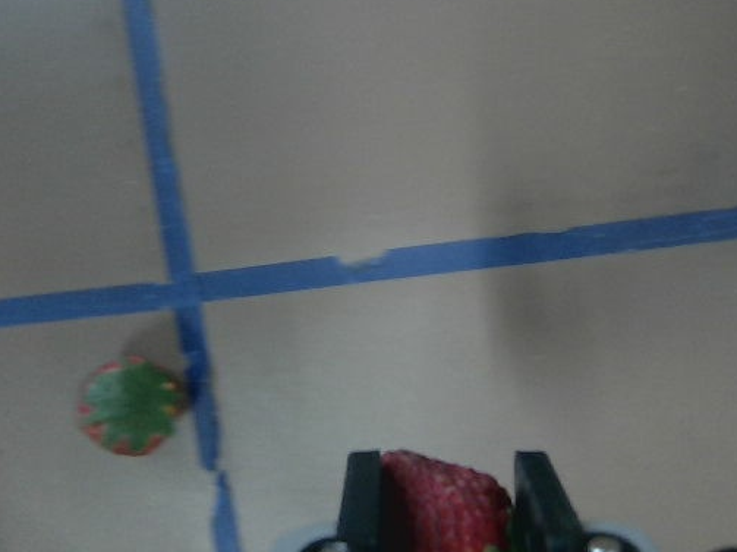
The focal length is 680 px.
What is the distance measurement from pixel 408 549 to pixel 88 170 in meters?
0.16

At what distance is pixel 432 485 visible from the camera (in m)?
0.14

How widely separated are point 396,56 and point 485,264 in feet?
0.23

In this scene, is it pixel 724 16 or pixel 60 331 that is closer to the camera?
pixel 724 16

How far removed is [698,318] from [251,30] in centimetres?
16.8

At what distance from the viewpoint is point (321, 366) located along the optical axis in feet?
0.75

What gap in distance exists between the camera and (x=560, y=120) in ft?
0.68

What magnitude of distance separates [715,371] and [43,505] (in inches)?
9.22

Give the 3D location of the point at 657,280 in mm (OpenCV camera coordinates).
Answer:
(90, 1, 209)

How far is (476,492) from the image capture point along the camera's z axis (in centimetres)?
14.3

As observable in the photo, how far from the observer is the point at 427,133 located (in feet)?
0.70

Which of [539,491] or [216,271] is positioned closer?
[539,491]

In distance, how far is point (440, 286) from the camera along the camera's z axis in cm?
21.9

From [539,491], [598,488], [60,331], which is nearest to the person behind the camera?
[539,491]

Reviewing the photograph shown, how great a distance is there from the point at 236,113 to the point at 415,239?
0.07 meters

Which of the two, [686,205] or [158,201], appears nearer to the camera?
[686,205]

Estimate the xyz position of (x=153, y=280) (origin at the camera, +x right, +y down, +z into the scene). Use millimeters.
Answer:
(-73, 1, 233)

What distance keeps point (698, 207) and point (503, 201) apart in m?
0.06

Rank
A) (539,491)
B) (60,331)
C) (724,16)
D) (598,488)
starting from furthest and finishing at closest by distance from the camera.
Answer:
(60,331)
(598,488)
(724,16)
(539,491)

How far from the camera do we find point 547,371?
0.714 feet

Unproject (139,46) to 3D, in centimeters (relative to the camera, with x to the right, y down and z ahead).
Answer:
(-7.5, -7.5, 22.3)

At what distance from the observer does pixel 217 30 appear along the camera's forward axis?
219 mm

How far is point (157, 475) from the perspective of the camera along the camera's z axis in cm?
24.2
